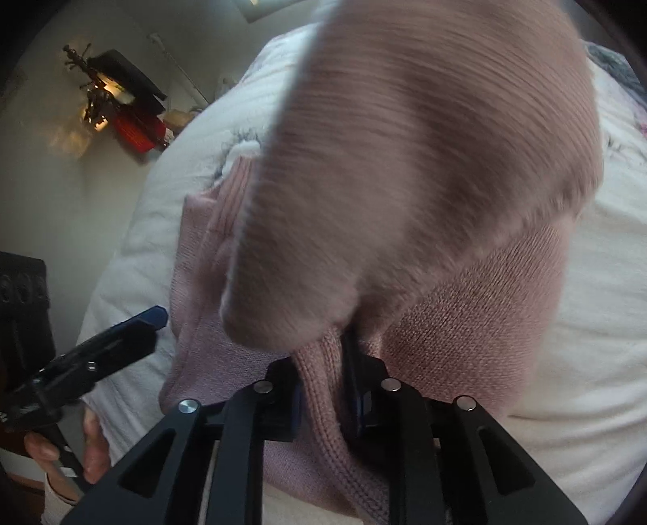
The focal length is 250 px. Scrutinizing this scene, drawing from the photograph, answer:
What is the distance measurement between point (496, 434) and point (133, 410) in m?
0.339

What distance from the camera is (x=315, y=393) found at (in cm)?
8.0

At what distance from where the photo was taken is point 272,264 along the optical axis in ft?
0.279

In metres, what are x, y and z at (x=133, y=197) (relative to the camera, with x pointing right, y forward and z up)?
(-1.438, 1.411, 0.578)

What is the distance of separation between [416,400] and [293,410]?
0.039 metres

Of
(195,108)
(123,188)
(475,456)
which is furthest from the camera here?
(195,108)

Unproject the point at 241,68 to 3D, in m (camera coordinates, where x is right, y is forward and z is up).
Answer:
(-0.653, 1.403, 1.648)

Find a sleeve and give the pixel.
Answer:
[425, 162]

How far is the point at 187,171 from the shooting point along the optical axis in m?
0.321

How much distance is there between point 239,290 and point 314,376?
4.2 cm

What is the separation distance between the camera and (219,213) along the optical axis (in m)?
0.169

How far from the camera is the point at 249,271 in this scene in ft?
0.288

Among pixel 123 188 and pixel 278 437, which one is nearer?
pixel 278 437

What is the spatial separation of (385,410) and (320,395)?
0.024 metres

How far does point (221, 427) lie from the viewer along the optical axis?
6.1 cm

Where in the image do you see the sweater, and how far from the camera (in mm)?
(320, 376), 84 mm

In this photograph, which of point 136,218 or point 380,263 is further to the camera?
point 136,218

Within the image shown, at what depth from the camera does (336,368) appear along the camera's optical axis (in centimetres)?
8.8

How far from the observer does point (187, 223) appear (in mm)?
186
